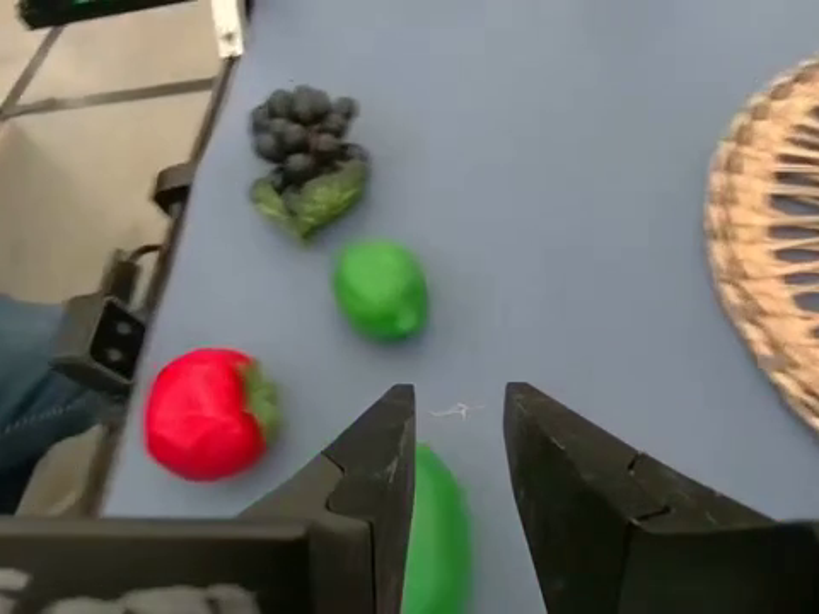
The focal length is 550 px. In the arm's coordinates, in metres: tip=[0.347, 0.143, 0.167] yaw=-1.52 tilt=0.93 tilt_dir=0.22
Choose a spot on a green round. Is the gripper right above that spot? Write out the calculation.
Green round: pixel (441, 521)
Where the gripper would land: (511, 544)
Gap right in the image: about -0.024 m
Gap up in the image: about 0.002 m
Image right, in the arm's axes = (cos(yaw), sin(yaw)) = (cos(-1.52), sin(-1.52)) = (0.051, -0.999)
Image up, in the arm's axes = (-sin(yaw), cos(yaw)) = (0.999, 0.051)
Move = gap right * image right + gap up * image up = -0.024 * (0.051, -0.999) + 0.002 * (0.999, 0.051) = (0.001, 0.024) m
Goal = tip + move = (0.347, 0.143) + (0.001, 0.024) = (0.348, 0.167) m
Length of the move = sqrt(0.001^2 + 0.024^2) = 0.024 m
Lined up (within 0.02 m)? 0.024 >= 0.02, so no
